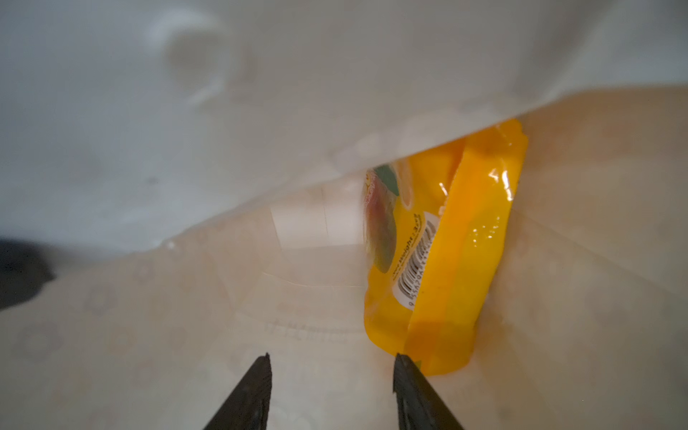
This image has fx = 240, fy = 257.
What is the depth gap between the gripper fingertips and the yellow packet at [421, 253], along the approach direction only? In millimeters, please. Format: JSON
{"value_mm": 63}

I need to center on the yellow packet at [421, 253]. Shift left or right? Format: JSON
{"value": "right"}

